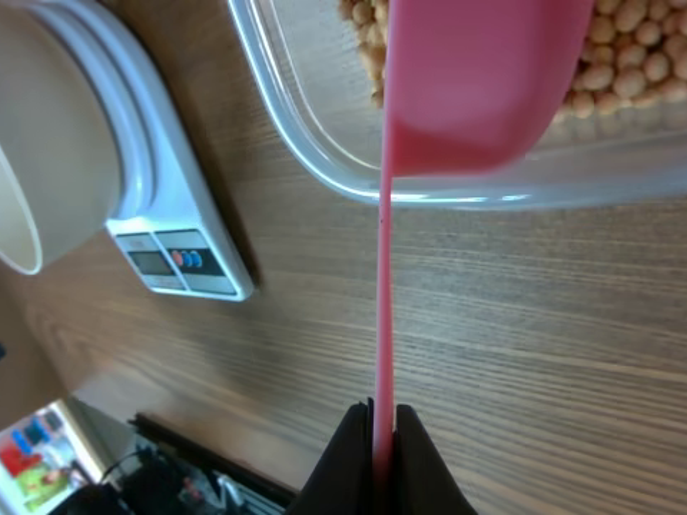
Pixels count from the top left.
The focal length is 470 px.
The range from the camera to pixel (608,368) is 190 millimetres.
Measured from the camera, pixel (56,458) is 2266 millimetres away.
Looking at pixel (367,454) and pixel (36,331), the camera sits closer to pixel (367,454).
Between pixel (530,85) and pixel (282,302), the distance is 255 millimetres.
Looking through the camera, pixel (530,85) is about 104 millimetres away.
In this image, the depth of pixel (162,123) is roughly 289 millimetres.
